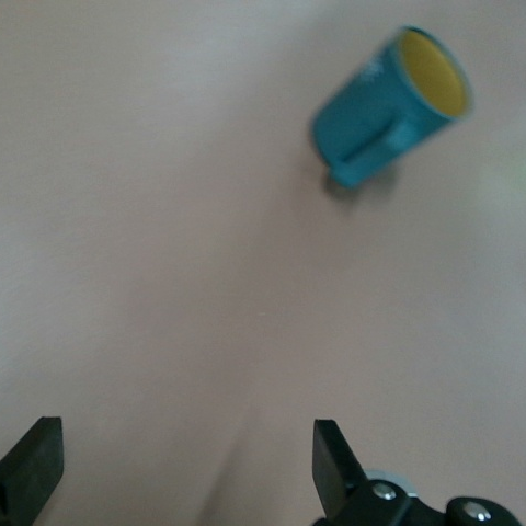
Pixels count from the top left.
**Question:** Under 10 cm from my fingertips to the cup? Reply YES or NO.
**Answer:** NO

